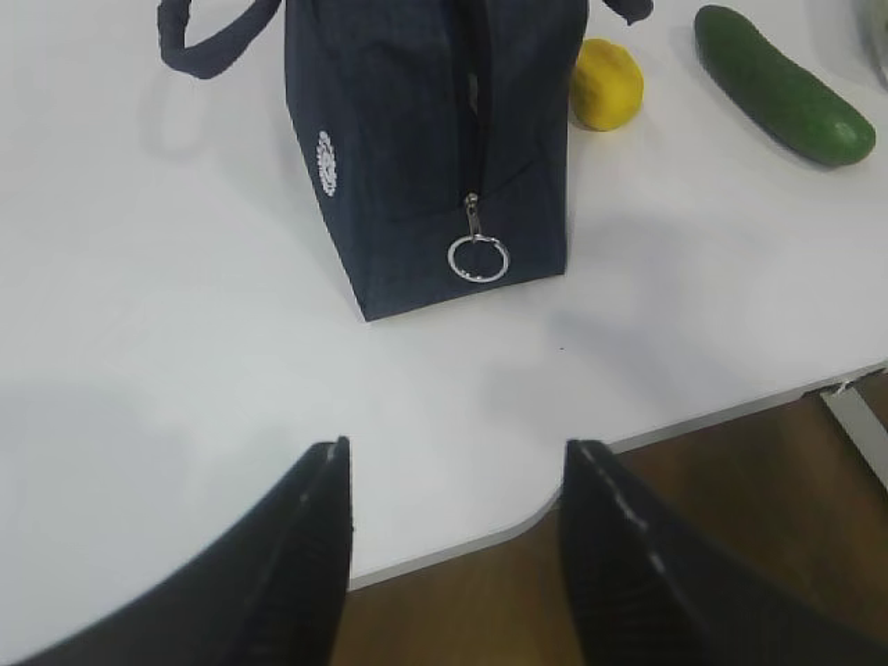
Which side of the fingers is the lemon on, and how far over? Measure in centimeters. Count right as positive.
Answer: 9.3
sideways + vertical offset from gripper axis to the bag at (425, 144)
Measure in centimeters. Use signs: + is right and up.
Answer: (-1.4, 4.0)
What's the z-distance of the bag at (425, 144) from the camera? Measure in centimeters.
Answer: 28.2
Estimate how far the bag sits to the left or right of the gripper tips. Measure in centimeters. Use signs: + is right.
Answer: -1.4
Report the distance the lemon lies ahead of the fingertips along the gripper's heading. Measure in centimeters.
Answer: 33.8
